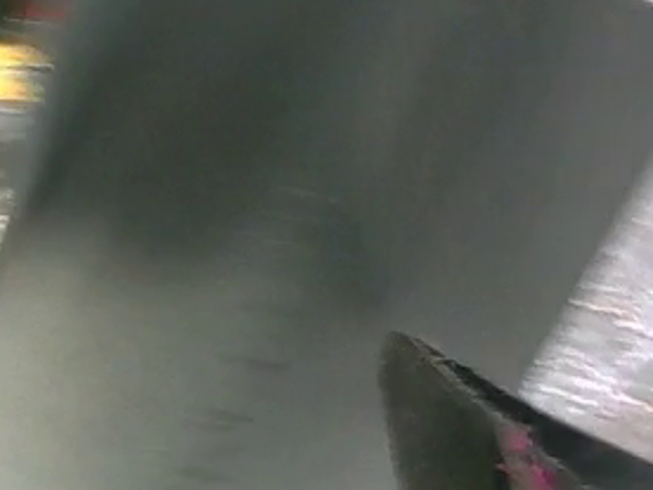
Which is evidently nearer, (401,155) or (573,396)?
(401,155)

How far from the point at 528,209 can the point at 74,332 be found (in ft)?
0.26

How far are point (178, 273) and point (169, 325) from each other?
0.40 inches

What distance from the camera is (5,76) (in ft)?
0.46

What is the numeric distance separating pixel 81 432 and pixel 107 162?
5.3cm

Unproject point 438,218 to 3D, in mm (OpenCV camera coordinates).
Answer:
(18, -4, 157)

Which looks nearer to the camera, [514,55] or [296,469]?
[514,55]

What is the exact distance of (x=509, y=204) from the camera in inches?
6.19

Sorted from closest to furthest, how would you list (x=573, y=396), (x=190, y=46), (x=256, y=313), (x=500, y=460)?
(x=500, y=460)
(x=190, y=46)
(x=256, y=313)
(x=573, y=396)

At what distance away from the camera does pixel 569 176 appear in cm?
15.7

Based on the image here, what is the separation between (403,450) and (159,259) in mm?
49

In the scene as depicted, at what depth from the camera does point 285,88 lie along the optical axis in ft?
0.47

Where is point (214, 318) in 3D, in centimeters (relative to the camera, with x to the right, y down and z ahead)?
(-1.9, 1.3, 15.9)

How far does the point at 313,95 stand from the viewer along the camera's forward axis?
14.4 cm

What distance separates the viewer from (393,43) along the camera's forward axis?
14.3cm

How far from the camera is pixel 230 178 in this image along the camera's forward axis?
148mm

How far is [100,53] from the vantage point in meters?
0.14

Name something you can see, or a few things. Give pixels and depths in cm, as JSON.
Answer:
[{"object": "switch", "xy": [296, 226], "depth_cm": 15.3}]
